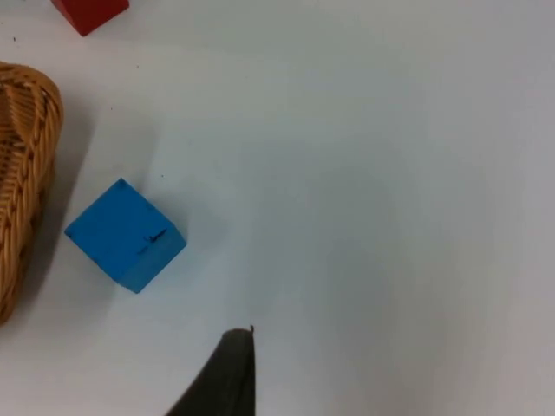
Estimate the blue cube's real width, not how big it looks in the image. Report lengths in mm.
64

